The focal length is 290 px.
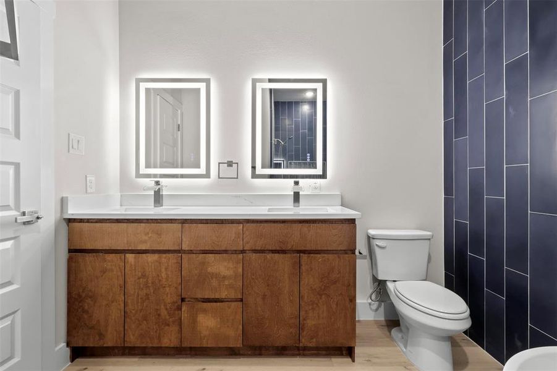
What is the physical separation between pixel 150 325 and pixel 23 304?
58cm

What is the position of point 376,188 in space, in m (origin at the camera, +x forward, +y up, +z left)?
(2.17, -0.03, -0.74)

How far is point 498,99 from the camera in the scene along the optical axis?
1598 millimetres

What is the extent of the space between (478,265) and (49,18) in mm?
2749

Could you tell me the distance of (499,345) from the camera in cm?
161

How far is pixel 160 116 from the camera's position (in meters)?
2.15

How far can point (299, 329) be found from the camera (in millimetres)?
1587

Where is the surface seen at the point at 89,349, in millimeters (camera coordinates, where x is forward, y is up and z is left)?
(1660, -944, 1084)

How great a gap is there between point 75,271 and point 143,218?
0.46 m

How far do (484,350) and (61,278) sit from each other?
246 centimetres

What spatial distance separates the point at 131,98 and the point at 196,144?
595 millimetres

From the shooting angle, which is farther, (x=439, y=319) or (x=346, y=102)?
(x=346, y=102)

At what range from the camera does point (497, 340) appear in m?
1.62

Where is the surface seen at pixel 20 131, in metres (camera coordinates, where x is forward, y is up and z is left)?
(1.30, 0.24, 1.16)

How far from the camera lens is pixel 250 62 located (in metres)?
2.15

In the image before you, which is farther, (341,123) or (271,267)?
(341,123)

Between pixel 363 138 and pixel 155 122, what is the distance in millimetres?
1560

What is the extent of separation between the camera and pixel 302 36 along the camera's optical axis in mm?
2152

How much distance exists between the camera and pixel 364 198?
217 cm

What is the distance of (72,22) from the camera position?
1.63m

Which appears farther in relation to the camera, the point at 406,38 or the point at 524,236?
the point at 406,38
